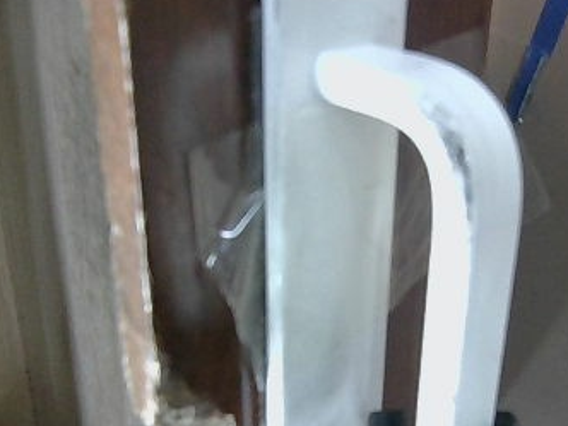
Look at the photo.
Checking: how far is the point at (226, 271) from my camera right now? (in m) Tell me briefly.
Along the camera's viewing axis, the point at (226, 271) is 0.127 m out.
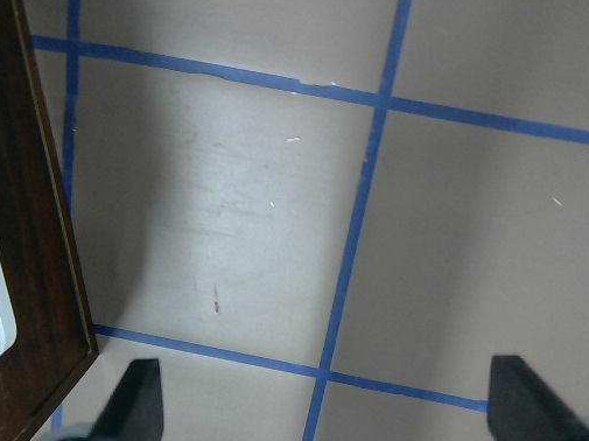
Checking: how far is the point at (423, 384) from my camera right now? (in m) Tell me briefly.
Along the camera's viewing axis, the point at (423, 384) is 0.471 m out.
